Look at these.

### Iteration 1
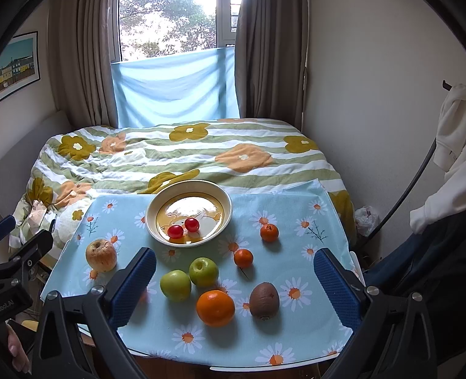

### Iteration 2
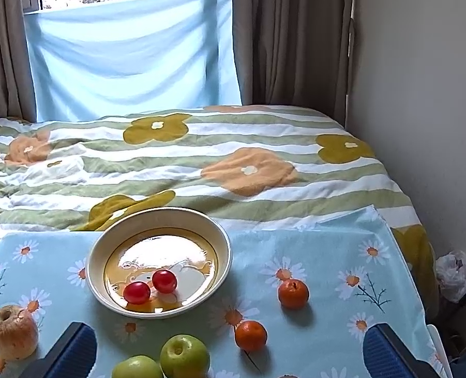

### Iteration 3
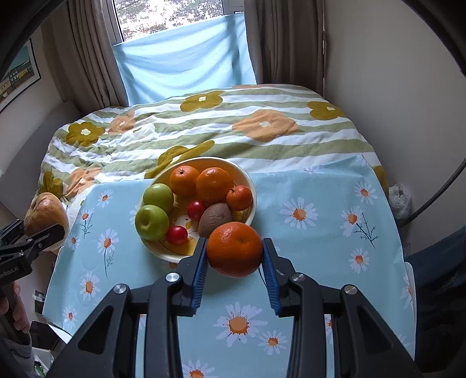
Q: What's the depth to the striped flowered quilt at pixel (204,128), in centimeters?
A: 78.0
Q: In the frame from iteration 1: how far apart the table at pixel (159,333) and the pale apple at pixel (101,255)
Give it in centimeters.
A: 18.3
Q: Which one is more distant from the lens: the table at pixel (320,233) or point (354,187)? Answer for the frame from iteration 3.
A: point (354,187)
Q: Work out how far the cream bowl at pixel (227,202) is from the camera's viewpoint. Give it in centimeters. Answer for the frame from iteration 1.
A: 42.9
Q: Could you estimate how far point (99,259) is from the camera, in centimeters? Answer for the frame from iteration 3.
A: 26.2
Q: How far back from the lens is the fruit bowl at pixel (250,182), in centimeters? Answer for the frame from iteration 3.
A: 28.0
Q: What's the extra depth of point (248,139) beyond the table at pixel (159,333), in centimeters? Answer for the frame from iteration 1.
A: 88.4
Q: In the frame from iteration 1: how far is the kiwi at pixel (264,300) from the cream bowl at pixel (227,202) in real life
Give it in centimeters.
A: 23.6
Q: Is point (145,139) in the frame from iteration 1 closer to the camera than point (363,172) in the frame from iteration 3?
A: no
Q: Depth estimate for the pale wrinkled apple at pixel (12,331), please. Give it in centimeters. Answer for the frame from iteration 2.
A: 26.9
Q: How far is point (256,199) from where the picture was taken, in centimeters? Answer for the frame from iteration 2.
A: 85.8
